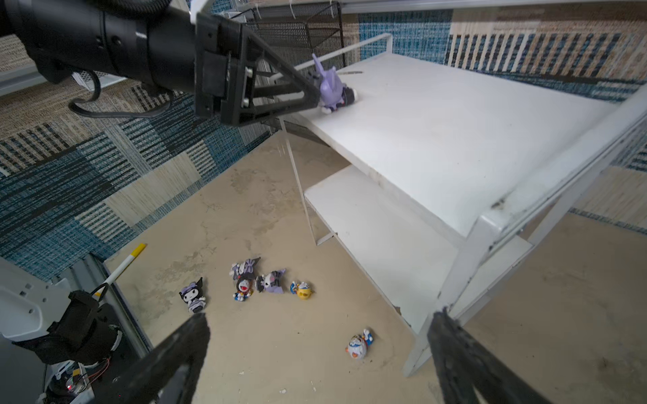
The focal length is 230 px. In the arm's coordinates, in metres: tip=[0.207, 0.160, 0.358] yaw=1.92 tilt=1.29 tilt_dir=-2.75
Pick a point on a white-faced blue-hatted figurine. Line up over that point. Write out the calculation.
White-faced blue-hatted figurine: at (358, 344)
Spot straight below the gripper: below the picture
Offset right in the picture ≈ 0.018 m
Offset up in the picture ≈ 0.086 m
Picture right, in the arm's axes = (cos(yaw), sin(yaw)) = (cos(1.92), sin(1.92)) = (-0.342, 0.940)
Picture up, in the arm's axes = (-sin(yaw), cos(yaw)) = (-0.940, -0.342)
Move = offset right × picture right + offset up × picture up = 0.018 × (-0.342, 0.940) + 0.086 × (-0.940, -0.342) = (-0.087, -0.012) m
New position = tip + move = (0.207, 0.160) + (-0.087, -0.012) = (0.120, 0.148) m
Distance to move = √((-0.087)² + (-0.012)²) = 0.088 m
Lined up before moving (within 0.02 m)? 0.088 ≥ 0.02, so no
